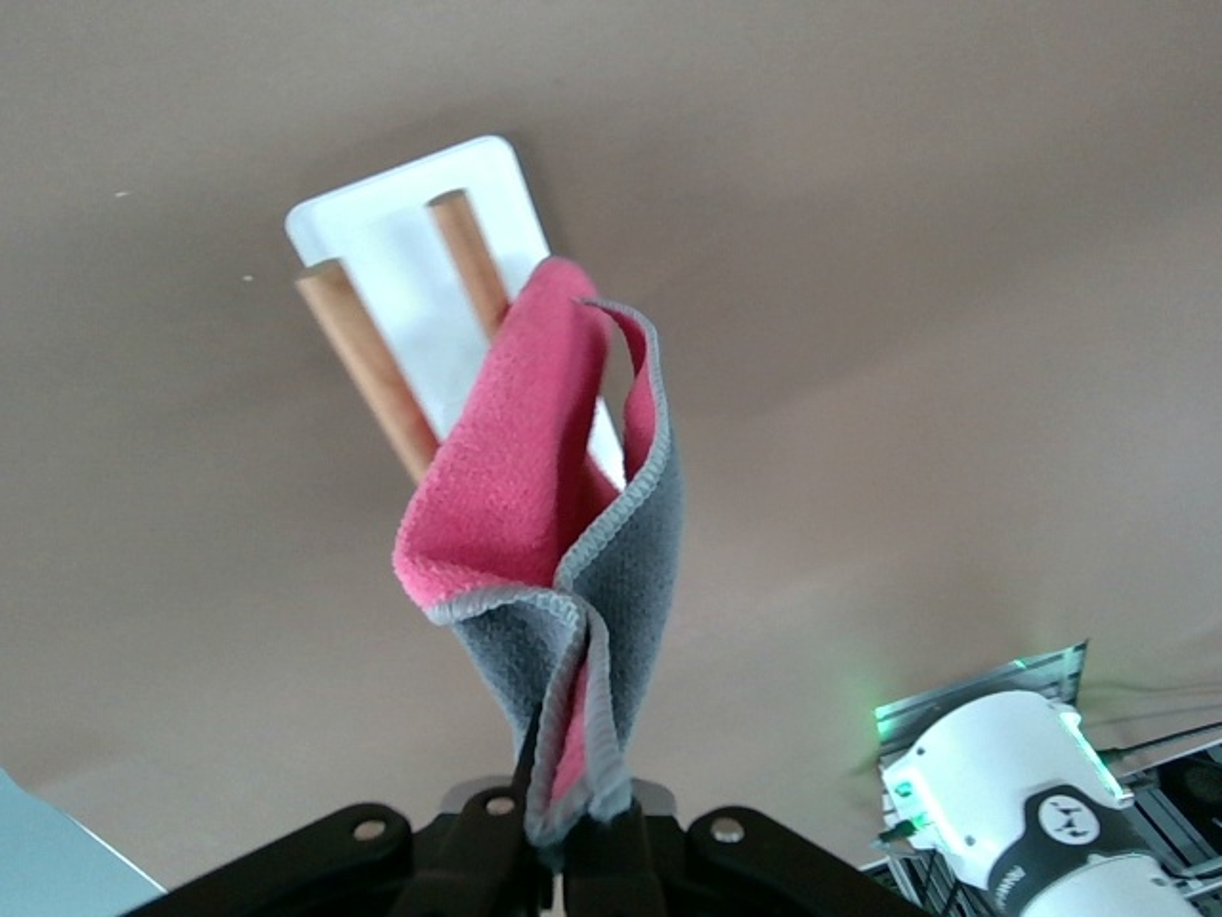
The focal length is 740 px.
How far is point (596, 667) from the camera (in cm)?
14.2
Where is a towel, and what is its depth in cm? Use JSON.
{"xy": [545, 516], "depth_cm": 20.1}
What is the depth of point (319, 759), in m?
0.51
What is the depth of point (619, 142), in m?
0.34
